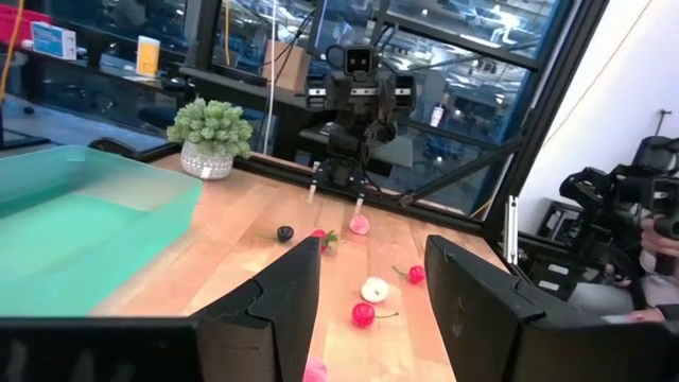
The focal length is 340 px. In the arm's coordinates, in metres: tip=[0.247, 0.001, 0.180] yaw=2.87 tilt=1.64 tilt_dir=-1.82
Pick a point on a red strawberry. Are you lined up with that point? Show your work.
Red strawberry: pixel (329, 238)
Where the gripper would land if lowered vertically: below the picture
Error right in the picture ≈ 0.014 m
Error up in the picture ≈ 0.377 m
Picture right, in the arm's axes = (cos(yaw), sin(yaw)) = (cos(2.87), sin(2.87)) = (-0.963, 0.268)
Picture up, in the arm's axes = (-sin(yaw), cos(yaw)) = (-0.268, -0.963)
Move = error right × picture right + error up × picture up = 0.014 × (-0.963, 0.268) + 0.377 × (-0.268, -0.963) = (-0.115, -0.359) m
Target = tip + move = (0.247, 0.001) + (-0.115, -0.359) = (0.132, -0.358) m
Distance to move = √((-0.115)² + (-0.359)²) = 0.377 m
Lined up (within 0.02 m)? 0.377 ≥ 0.02, so no
